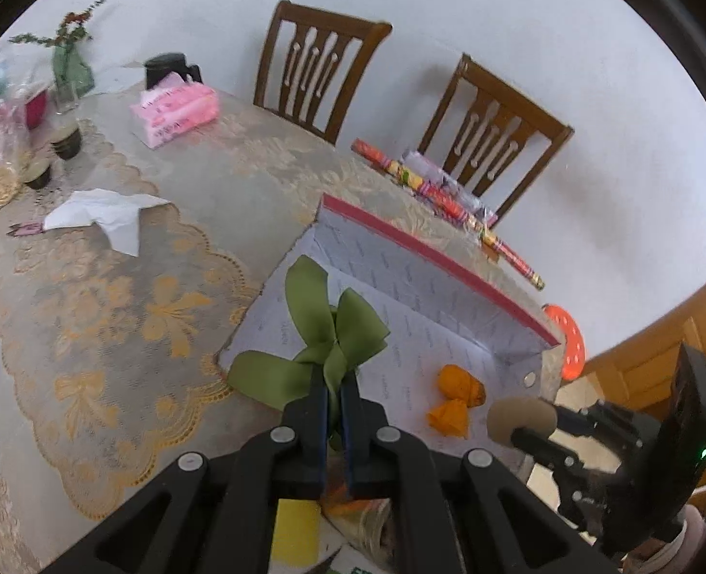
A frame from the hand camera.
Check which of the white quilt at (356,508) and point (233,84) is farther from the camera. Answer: not visible
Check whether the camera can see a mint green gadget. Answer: no
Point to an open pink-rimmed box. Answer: (436,256)
